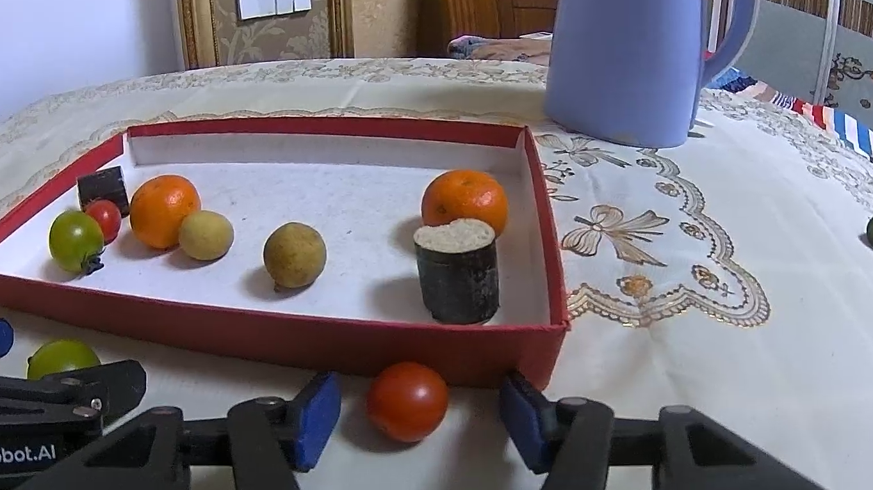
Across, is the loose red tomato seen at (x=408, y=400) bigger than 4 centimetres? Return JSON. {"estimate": false}
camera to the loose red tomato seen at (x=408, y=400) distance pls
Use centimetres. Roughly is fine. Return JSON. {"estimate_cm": 14}
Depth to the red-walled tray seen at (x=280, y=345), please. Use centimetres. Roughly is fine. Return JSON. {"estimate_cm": 17}
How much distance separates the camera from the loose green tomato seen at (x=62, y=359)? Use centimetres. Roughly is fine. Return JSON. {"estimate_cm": 14}
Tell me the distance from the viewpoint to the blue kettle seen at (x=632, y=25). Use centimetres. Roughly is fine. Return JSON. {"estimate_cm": 34}
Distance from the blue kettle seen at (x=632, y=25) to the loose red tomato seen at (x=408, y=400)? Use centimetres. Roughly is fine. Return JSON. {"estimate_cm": 36}
